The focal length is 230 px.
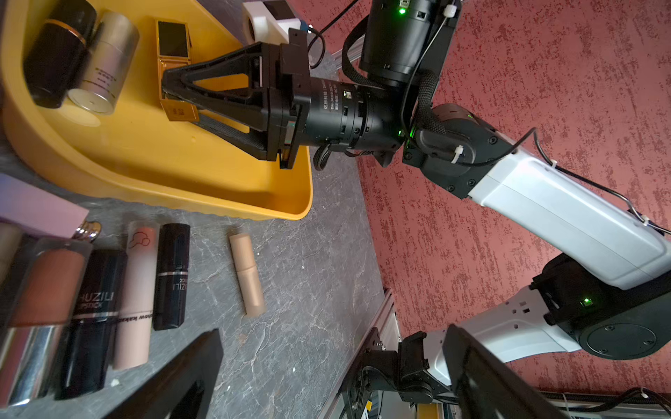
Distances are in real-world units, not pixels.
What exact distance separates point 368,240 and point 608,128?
2.011 ft

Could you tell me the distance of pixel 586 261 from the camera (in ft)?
0.71

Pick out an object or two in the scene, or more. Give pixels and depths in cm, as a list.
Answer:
- grey table (308, 290): 37.1 cm
- beige tube (246, 276): 24.9 cm
- silver lipstick (105, 61): 16.6 cm
- square gold lipstick (174, 44): 19.2 cm
- storage box (145, 189): 13.4 cm
- black lipstick (58, 54): 14.8 cm

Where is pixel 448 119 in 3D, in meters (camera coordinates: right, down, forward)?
(0.096, -0.069, 0.196)

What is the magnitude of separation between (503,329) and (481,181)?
0.21 metres

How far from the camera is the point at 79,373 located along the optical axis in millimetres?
130

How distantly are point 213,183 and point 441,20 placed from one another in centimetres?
24.7

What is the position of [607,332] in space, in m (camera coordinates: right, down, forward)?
(0.260, 0.111, 0.223)

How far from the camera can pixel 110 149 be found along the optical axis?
0.579 ft

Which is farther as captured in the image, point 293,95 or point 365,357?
point 365,357

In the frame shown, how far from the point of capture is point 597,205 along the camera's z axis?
0.20m

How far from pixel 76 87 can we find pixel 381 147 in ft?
0.75

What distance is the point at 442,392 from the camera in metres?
0.35

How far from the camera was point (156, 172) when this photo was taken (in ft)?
0.66

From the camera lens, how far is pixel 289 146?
205 millimetres

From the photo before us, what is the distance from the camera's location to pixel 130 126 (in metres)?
0.19

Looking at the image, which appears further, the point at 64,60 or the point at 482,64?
the point at 482,64

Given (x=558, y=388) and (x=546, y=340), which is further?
(x=558, y=388)
